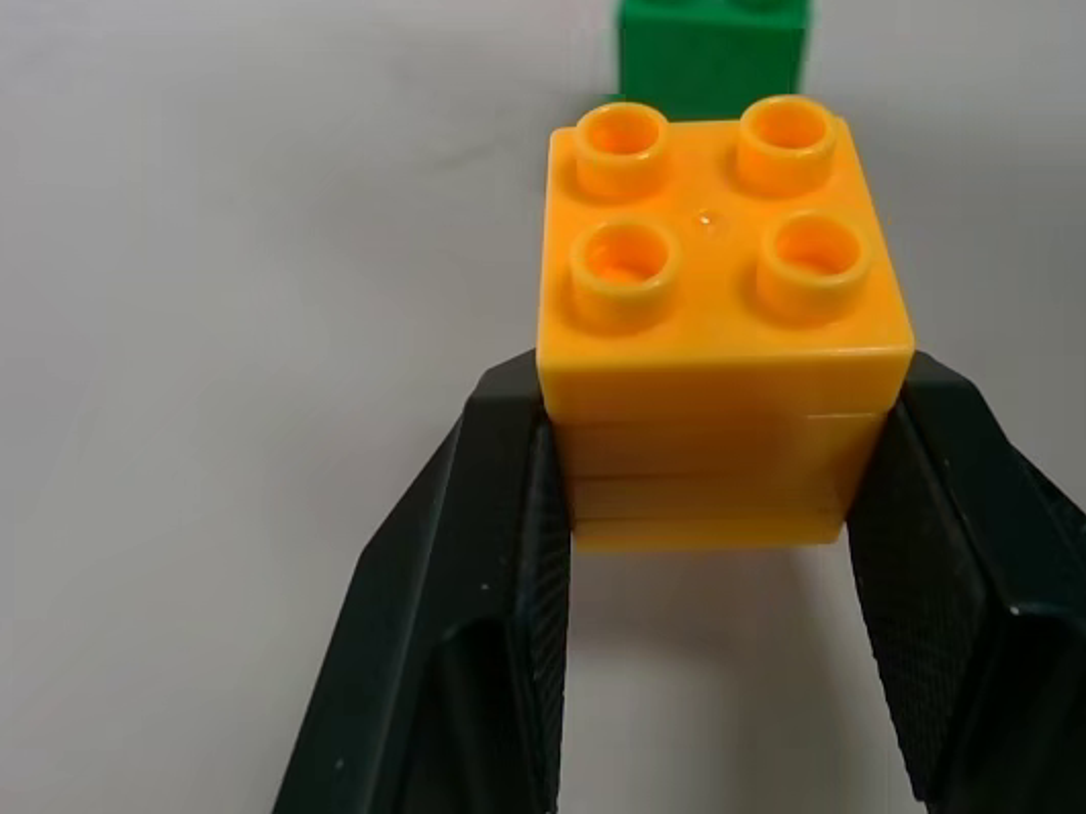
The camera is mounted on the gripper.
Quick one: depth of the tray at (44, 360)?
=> I can't see the tray here.
